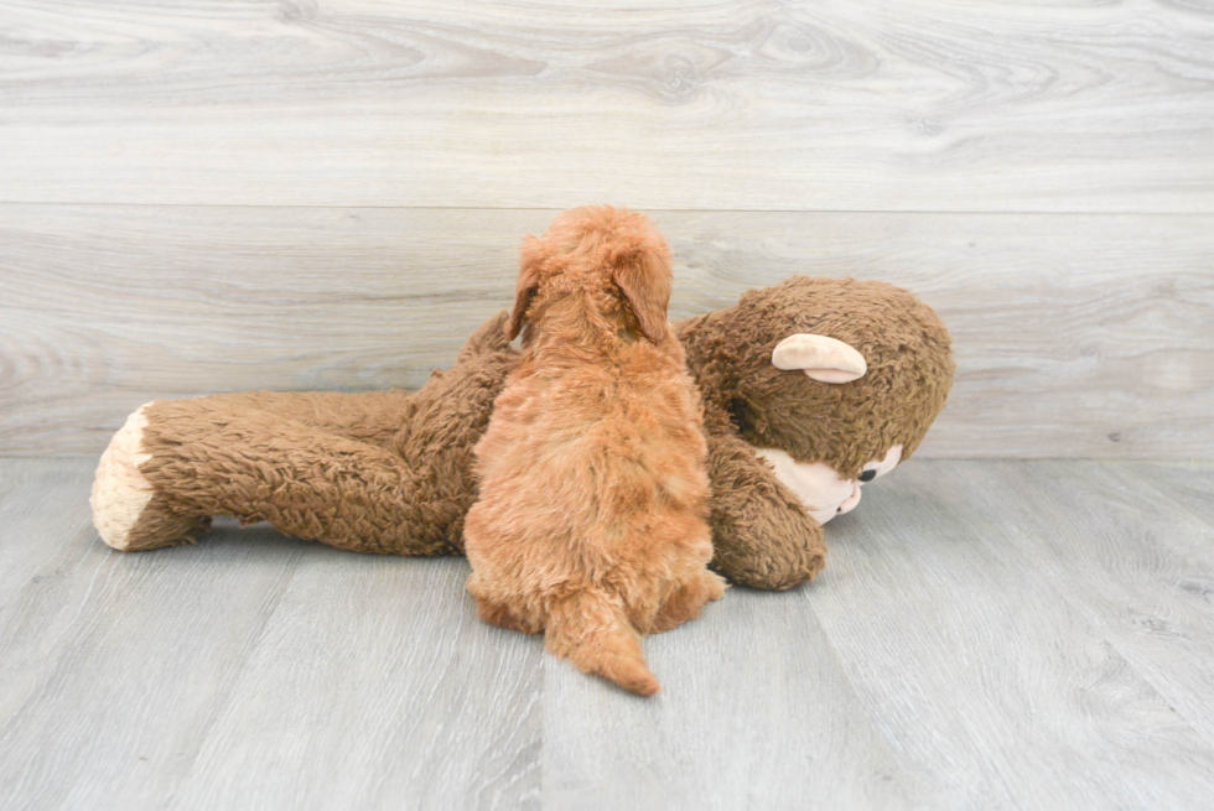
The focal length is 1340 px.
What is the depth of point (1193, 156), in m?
1.11
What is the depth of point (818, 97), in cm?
107.3
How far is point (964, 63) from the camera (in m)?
1.08
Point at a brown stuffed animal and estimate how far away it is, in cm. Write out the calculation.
Pixel: (413, 450)
Endpoints: (97, 487), (945, 394)
Size in pixels = √((945 − 97)² + (487 − 394)²) = 853 px
Actual size ≈ 60.0 cm
Depth = focal length × actual size / size in pixels = 1340 × 60.0 / 853 = 94.3 cm
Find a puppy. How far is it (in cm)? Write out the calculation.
Pixel: (595, 456)
Endpoints: (591, 671), (595, 211)
Size in pixels = √((595 − 591)² + (671 − 211)²) = 460 px
Actual size ≈ 29.5 cm
Depth = focal length × actual size / size in pixels = 1340 × 29.5 / 460 = 85.9 cm
